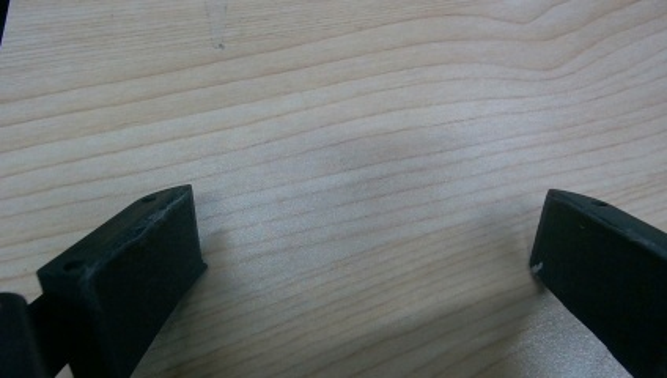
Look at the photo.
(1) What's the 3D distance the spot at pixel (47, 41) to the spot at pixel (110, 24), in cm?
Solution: 2.6 cm
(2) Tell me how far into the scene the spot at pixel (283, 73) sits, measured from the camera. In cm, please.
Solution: 14.5 cm
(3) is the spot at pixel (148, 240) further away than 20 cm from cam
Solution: No
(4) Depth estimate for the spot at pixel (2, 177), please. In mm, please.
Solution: 123 mm
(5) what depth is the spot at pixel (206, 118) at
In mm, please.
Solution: 136 mm
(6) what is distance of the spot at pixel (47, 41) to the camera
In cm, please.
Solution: 14.6 cm
